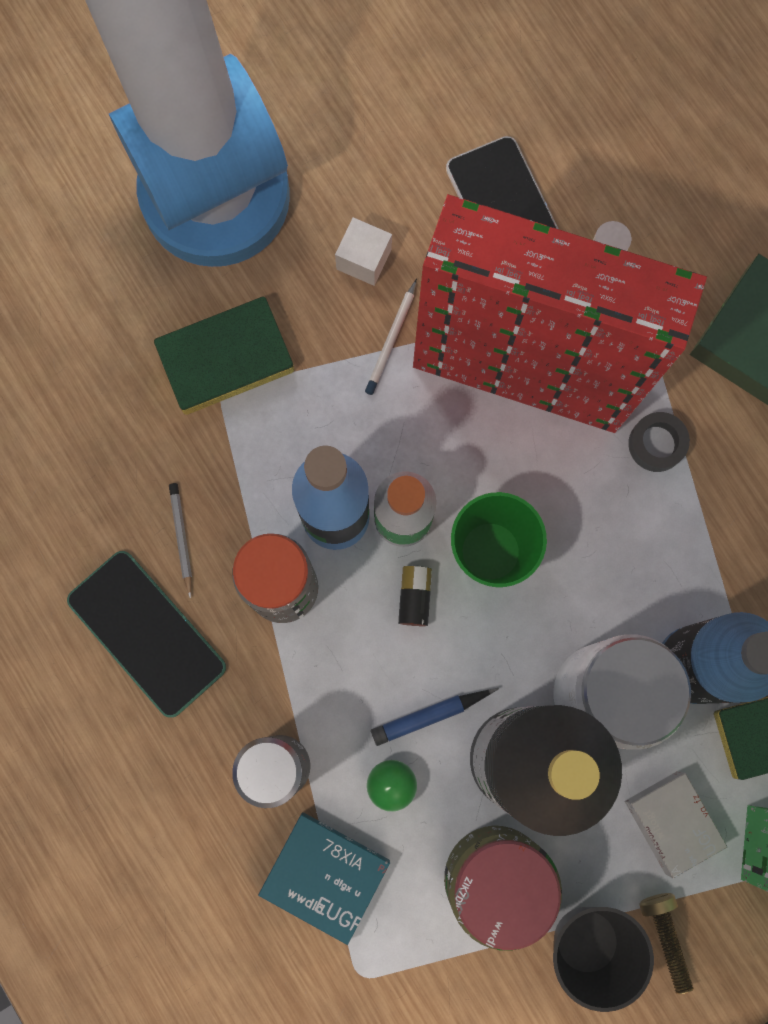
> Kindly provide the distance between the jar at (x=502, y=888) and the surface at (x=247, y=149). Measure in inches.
roughly 24.4 inches
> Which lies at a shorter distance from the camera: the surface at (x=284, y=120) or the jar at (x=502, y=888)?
Pretty sure it's the jar at (x=502, y=888).
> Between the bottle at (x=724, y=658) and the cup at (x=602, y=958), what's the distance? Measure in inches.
Around 11.9 inches, point to point.
